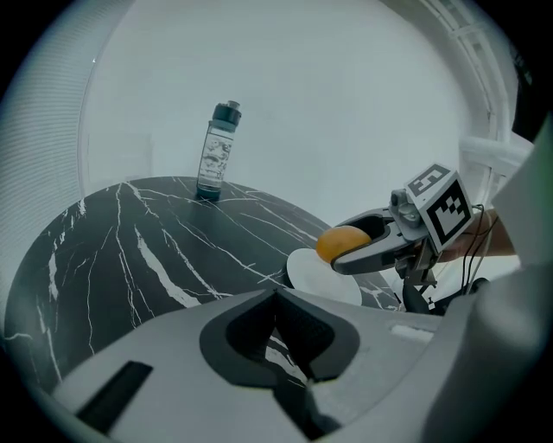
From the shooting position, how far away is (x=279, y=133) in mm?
564

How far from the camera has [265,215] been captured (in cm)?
37.8

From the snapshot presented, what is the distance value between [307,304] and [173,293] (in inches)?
5.41

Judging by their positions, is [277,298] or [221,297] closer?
[277,298]

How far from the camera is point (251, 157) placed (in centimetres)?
59.8

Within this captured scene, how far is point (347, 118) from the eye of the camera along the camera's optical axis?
20.86 inches

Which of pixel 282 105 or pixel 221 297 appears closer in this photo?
pixel 221 297

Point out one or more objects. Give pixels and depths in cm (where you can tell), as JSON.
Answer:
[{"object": "orange", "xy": [342, 240], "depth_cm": 16.6}, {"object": "clear water bottle", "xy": [217, 152]}, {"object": "small white plate", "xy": [311, 274], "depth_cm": 21.6}, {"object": "round black marble table", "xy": [130, 252]}]

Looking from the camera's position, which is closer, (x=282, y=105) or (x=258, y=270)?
(x=258, y=270)

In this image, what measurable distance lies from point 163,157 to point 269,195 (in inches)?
24.01

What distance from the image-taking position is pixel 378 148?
59.1 cm

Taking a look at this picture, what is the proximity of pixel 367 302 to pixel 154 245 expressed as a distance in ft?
1.25

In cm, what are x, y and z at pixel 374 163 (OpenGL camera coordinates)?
(59.5, 34.8, -63.1)

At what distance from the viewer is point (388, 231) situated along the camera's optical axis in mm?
136

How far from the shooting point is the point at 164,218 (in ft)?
0.66

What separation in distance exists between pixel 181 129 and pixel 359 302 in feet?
3.02

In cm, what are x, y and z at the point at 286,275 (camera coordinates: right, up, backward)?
(1.8, -8.6, -19.9)

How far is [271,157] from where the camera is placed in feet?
1.99
